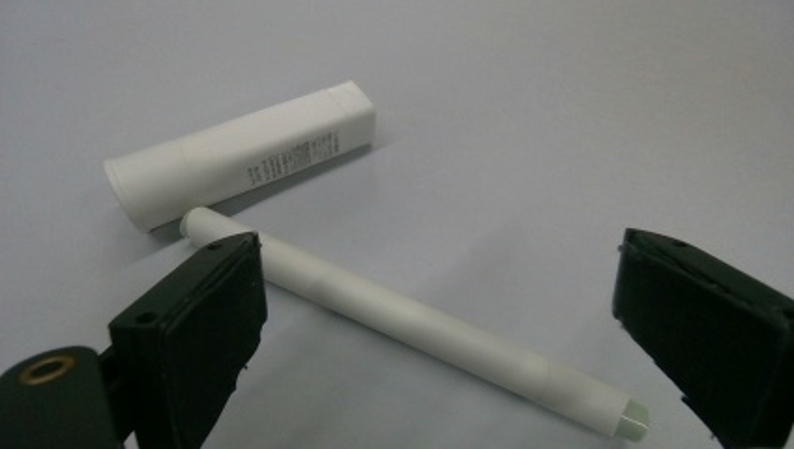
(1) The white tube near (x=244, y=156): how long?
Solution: 8.8 cm
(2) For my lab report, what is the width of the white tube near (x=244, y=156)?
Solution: 2.4 cm
